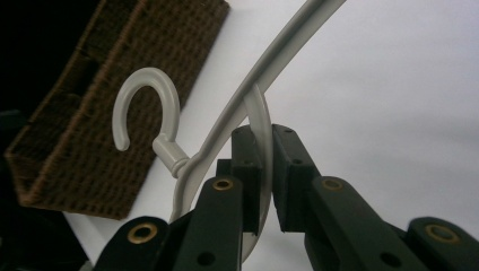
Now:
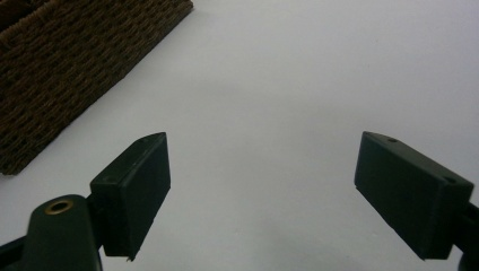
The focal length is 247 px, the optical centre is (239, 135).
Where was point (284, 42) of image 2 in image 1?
[349, 21]
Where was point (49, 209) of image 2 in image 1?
on the gripper
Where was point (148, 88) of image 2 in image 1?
[212, 112]
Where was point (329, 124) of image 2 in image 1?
[445, 122]
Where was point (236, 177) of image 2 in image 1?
hidden
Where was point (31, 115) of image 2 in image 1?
[122, 166]
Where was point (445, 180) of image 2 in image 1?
on the gripper
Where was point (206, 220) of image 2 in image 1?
hidden
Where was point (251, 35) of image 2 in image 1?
hidden
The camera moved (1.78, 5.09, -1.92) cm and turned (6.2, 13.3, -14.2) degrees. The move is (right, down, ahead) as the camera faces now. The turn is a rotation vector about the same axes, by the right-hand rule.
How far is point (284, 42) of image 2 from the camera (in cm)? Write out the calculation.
Match in image 1: (349, 21)
Lens distortion: small
Corrected for the turn = (349, 21) rotated by (-6.2, -13.3, 14.2) degrees = (302, 79)
Disparity in y = 79 - 42 = 37 px
Pixels from centre = 79 - 135 = -56 px
Depth = (focal length × move down - pixels from centre × move ahead) / disparity = (247 × 5.09 - (-56) × (-1.92)) / 37 = (1257.23 - 107.52) / 37 = 1149.71 / 37 = 31.1 cm
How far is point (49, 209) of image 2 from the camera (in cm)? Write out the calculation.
Match in image 1: it moves with the camera, so can't triangulate
Depth ≈ 6.2 cm
